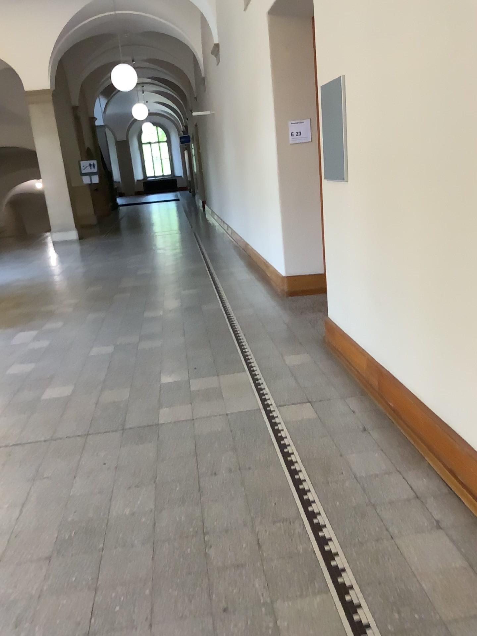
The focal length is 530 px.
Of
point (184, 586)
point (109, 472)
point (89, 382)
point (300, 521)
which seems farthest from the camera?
point (89, 382)

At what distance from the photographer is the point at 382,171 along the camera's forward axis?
8.63ft

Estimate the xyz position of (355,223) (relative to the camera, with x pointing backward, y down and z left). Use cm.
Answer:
(-316, -52, -70)

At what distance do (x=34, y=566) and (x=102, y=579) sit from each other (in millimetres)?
295

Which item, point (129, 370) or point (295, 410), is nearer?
point (295, 410)

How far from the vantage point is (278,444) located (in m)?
2.71

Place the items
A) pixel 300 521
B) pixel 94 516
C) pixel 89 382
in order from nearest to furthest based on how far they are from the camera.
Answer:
pixel 300 521
pixel 94 516
pixel 89 382

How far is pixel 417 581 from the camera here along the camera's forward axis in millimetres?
1776

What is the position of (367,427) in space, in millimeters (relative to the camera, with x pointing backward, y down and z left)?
(-2807, 617, -691)

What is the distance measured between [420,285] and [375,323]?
0.66 metres

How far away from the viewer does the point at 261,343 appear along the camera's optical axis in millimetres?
4219

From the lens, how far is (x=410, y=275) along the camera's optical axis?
248 cm

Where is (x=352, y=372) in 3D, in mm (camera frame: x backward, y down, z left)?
(-3398, 396, -741)

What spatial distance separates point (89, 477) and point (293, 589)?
3.94 ft

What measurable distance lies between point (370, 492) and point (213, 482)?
0.70 meters

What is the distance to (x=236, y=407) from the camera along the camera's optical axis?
3.18 m

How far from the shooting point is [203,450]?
2.73 m

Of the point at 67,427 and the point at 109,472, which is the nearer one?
the point at 109,472

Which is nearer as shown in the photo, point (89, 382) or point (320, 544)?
point (320, 544)

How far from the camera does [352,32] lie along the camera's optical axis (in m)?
2.84

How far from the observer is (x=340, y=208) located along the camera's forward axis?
3395 mm

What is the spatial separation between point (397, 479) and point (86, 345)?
9.92 ft

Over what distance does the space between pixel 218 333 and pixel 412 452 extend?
230 centimetres
